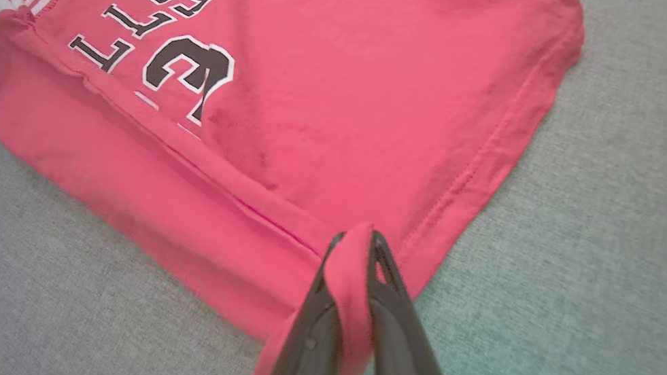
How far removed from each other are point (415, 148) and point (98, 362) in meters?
0.18

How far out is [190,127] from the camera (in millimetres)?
185

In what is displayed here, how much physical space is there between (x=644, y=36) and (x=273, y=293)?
0.785 feet

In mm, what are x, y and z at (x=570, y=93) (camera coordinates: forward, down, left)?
(164, -48, -119)

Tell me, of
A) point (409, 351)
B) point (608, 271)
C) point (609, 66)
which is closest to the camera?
point (409, 351)

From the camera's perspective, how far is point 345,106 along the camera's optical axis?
171 millimetres

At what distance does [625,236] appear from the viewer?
0.13 metres

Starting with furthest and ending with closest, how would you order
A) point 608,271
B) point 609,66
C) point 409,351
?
point 609,66 → point 608,271 → point 409,351

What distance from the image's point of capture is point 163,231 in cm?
15.6

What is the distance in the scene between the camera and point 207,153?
15.4 cm

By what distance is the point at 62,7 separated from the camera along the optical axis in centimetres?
26.6

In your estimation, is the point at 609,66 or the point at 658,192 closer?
the point at 658,192

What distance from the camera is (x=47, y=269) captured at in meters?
0.18

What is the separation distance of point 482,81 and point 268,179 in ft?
0.37

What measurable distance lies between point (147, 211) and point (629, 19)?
28.0cm

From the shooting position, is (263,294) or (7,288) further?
(7,288)

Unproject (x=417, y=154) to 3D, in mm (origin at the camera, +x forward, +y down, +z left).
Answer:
(152, -15, -38)

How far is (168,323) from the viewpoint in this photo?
5.98 inches

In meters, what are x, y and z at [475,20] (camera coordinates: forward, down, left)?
(0.176, -0.087, -0.074)

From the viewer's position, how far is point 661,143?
146 millimetres

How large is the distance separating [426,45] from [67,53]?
0.20 metres

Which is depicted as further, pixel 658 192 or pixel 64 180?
pixel 64 180

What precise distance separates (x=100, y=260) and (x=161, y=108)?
8.7 cm
